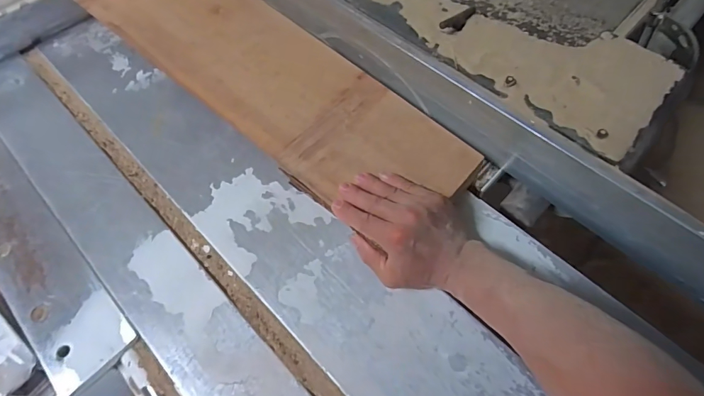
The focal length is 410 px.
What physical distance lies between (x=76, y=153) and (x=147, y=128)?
0.288ft

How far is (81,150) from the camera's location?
0.565 metres

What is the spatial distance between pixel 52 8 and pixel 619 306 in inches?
34.18

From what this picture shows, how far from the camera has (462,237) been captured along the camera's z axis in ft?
1.374

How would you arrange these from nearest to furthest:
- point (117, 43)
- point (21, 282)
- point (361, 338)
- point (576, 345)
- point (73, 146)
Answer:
point (576, 345) < point (361, 338) < point (21, 282) < point (73, 146) < point (117, 43)

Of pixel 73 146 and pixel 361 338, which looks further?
pixel 73 146

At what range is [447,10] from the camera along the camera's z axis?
0.560m

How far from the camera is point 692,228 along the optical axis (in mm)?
346

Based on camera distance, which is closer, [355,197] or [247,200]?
[355,197]

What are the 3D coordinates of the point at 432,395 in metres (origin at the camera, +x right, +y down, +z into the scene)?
(0.077, 0.183, 0.392)

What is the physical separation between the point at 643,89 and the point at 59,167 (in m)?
0.732

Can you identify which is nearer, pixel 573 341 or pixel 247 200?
pixel 573 341

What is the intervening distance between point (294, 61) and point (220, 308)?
0.320 metres

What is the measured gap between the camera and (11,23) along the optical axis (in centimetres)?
63.5

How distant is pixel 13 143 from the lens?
0.580 meters

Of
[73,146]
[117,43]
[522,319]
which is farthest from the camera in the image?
[117,43]

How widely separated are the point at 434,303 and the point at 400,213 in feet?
0.343

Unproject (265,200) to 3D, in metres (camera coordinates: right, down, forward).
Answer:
(-0.100, 0.002, 0.503)

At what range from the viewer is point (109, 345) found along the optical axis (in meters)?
0.438

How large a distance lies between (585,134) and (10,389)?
63.8cm

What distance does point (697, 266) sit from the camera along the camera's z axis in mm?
363

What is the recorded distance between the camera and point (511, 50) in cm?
50.7

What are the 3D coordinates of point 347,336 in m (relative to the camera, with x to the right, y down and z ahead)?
(-0.003, 0.136, 0.422)
